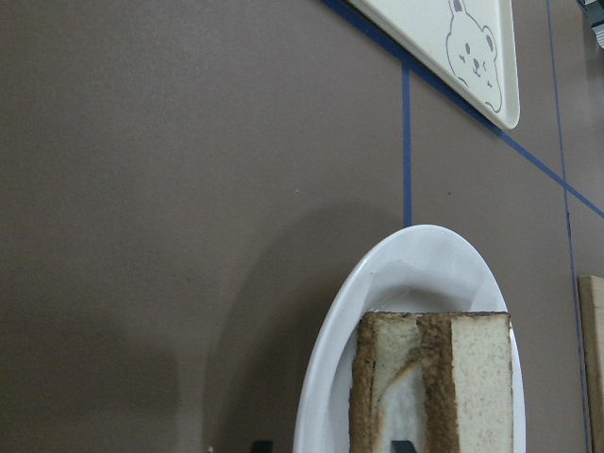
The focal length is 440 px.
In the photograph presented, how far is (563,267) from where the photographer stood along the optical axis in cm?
54.6

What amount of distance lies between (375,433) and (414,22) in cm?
28.9

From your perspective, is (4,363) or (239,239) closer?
(4,363)

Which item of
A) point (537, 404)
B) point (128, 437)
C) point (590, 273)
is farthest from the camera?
point (590, 273)

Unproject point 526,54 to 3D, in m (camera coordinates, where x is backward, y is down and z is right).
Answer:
(-0.537, -0.215, 0.275)

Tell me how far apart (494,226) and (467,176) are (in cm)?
6.2

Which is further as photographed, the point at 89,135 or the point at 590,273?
the point at 590,273

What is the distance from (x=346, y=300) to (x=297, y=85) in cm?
12.0

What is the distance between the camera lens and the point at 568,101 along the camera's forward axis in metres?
0.66

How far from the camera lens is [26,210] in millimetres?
140

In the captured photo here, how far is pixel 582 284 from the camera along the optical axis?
1.905 feet

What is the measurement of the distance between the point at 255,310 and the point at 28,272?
9.2cm

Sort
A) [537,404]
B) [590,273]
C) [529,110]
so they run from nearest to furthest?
1. [537,404]
2. [529,110]
3. [590,273]

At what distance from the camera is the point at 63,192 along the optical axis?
0.15 meters

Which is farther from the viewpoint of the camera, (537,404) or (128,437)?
(537,404)

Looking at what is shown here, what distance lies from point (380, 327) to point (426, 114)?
0.19 meters

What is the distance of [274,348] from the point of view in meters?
0.20

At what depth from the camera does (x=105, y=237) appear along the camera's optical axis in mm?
156

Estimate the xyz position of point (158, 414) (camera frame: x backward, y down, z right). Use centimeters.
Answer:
(-16.2, 6.9, -5.3)

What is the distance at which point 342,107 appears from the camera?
0.862 feet

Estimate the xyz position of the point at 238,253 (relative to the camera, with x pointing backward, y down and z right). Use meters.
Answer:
(-0.196, 0.011, -0.029)

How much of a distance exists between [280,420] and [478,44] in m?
0.39

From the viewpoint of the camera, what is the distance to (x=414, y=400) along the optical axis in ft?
0.69
